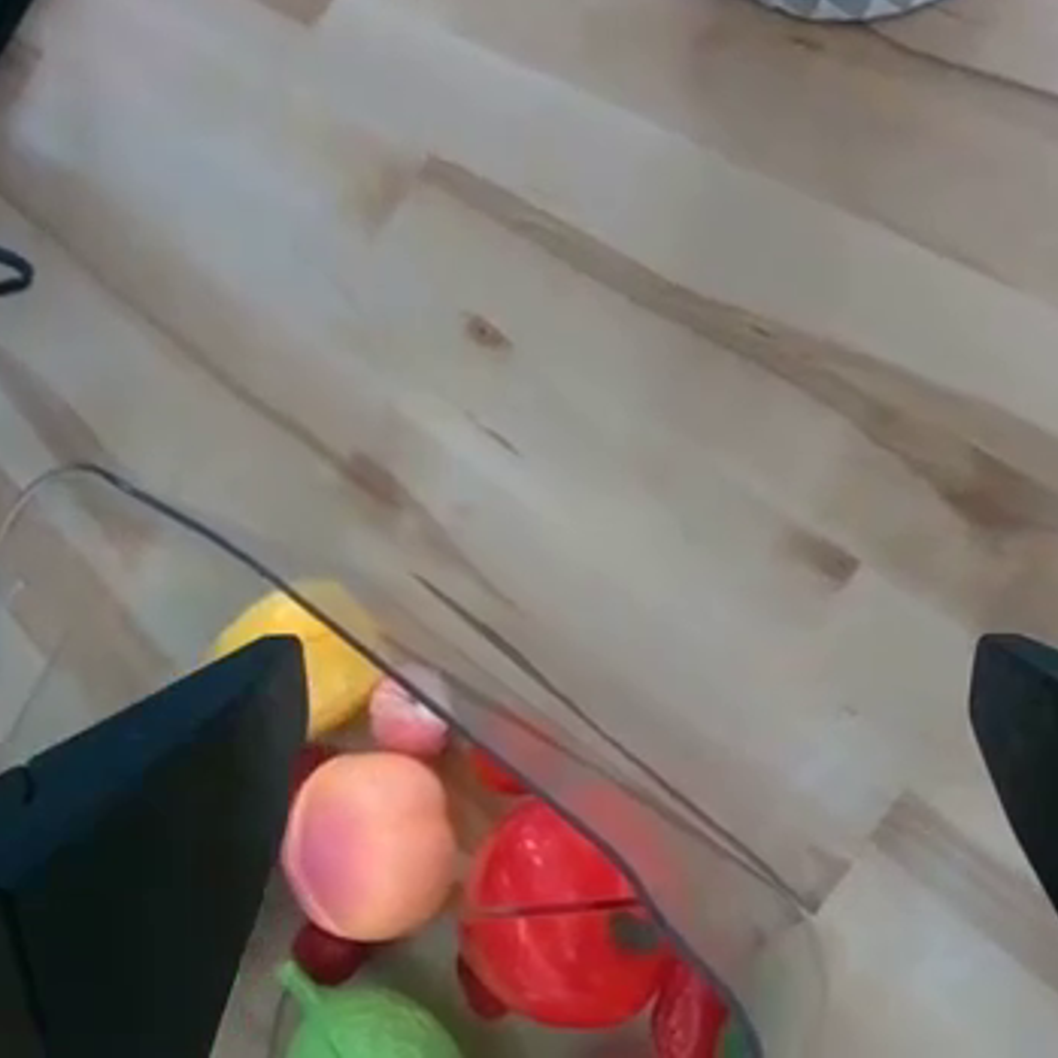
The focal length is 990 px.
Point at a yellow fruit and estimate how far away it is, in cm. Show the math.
Pixel: (341, 674)
Opposite edges: (251, 604), (368, 696)
Size in the image = √((368 - 251)² + (696 - 604)²) = 149 px
Physical size ≈ 4.7 cm
Depth = focal length · physical size / size in the image = 990 · 4.7 / 149 = 31.2 cm
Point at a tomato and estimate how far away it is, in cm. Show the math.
Pixel: (568, 956)
Opposite edges: (494, 994), (616, 872)
Size in the image = √((616 - 494)² + (994 - 872)²) = 173 px
Physical size ≈ 4.5 cm
Depth = focal length · physical size / size in the image = 990 · 4.5 / 173 = 25.8 cm
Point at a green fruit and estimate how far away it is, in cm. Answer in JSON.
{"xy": [347, 1017], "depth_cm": 27.5}
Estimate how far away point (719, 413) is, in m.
0.310
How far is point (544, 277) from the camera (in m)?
0.348
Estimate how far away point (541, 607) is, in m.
0.323
